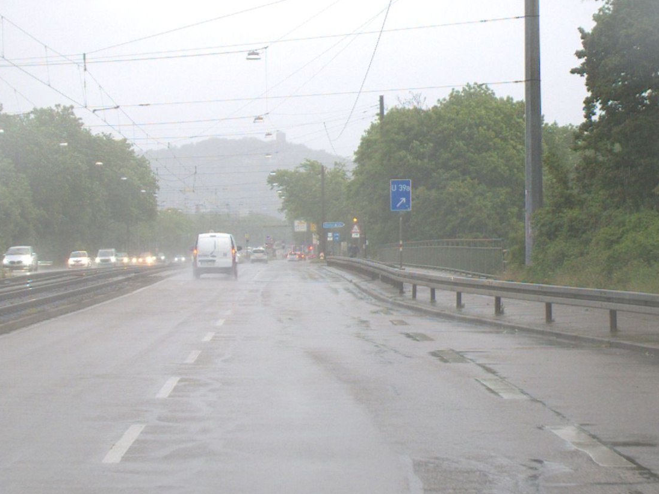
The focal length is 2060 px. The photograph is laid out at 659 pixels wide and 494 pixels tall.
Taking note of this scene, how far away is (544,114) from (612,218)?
19.3ft

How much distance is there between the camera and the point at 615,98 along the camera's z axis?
48.3m

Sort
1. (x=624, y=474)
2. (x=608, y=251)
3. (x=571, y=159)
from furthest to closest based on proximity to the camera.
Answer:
(x=571, y=159) → (x=608, y=251) → (x=624, y=474)

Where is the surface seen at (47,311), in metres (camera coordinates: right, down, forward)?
(-5.41, 1.22, 39.51)

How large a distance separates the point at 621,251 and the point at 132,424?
32.6m

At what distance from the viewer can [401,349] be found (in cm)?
6063

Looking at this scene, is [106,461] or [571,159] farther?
[571,159]

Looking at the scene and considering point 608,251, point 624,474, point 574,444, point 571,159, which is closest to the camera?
point 624,474

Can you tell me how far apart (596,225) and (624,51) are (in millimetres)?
6858

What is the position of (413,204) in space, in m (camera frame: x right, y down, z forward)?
(2.47, -1.23, 60.51)

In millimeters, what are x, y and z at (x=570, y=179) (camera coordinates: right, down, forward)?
(6509, -1822, 55677)

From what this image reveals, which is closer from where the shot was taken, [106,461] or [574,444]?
[106,461]

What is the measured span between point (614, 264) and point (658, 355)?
20.1 m

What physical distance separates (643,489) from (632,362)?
13933mm

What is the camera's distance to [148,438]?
52.9ft

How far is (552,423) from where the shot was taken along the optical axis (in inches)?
698

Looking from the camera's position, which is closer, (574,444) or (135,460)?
(135,460)

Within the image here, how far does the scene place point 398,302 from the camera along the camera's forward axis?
2386 inches

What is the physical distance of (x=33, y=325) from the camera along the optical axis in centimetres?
3543

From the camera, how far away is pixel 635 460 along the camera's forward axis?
1487cm

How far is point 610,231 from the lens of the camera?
2120 inches

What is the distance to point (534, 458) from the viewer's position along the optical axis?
589 inches

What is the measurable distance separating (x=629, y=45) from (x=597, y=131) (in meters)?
3.67
